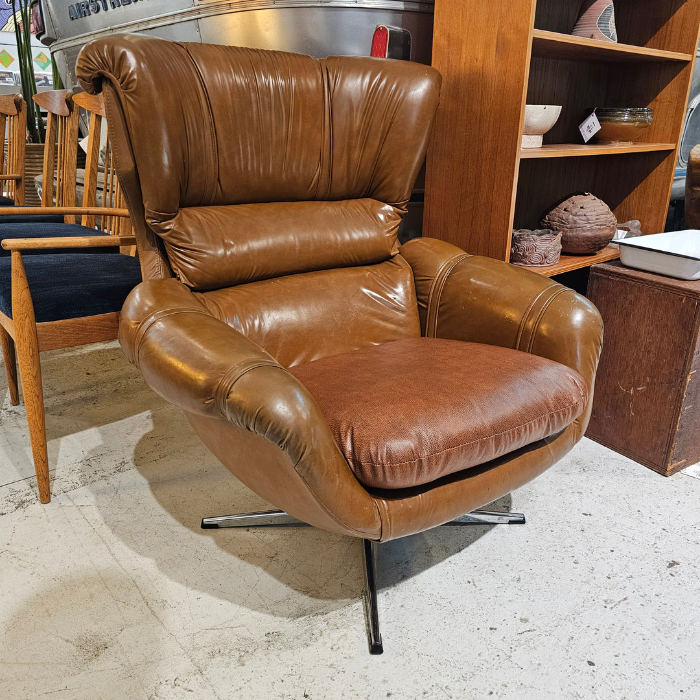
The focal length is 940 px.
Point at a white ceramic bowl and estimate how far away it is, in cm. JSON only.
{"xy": [538, 123], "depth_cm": 255.2}
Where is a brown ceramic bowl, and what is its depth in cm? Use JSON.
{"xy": [622, 124], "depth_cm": 278.1}
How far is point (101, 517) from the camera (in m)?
2.328
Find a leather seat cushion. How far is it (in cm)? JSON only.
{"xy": [438, 407], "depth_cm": 193.3}
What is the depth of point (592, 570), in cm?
217.2
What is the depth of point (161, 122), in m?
2.081
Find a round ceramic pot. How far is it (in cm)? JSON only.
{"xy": [535, 247], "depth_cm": 258.6}
